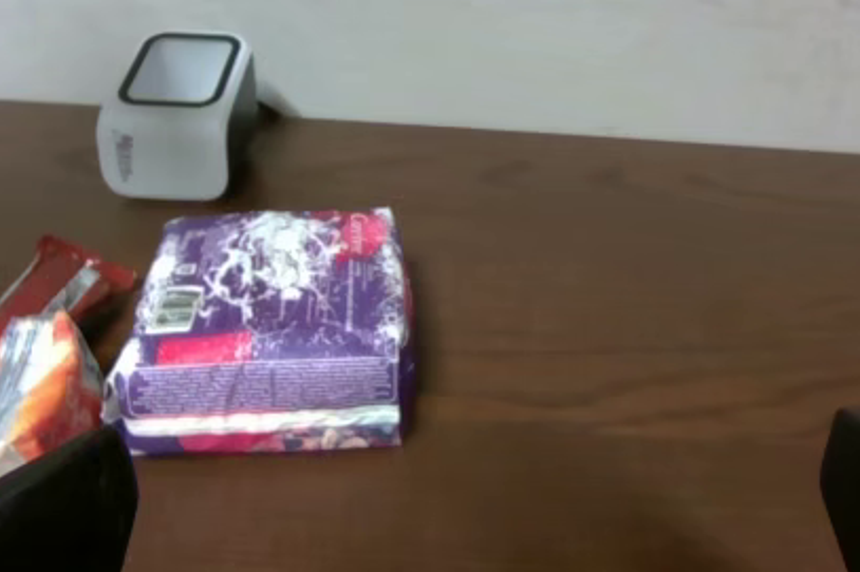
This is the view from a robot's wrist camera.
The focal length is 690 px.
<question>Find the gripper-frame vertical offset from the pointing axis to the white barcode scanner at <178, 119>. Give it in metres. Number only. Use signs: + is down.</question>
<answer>0.048</answer>
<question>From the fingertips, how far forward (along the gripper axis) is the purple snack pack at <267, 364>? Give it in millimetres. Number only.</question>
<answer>152</answer>
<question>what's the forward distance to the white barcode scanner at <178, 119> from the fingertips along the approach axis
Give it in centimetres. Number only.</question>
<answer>36.9</answer>
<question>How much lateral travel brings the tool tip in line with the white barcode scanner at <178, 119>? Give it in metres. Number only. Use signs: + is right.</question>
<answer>-0.192</answer>
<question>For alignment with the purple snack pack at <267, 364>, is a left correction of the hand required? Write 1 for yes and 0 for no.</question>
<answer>1</answer>
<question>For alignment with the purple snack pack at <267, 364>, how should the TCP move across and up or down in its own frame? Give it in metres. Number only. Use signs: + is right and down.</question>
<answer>-0.079, 0.088</answer>
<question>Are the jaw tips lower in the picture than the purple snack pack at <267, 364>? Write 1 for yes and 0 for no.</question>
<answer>1</answer>
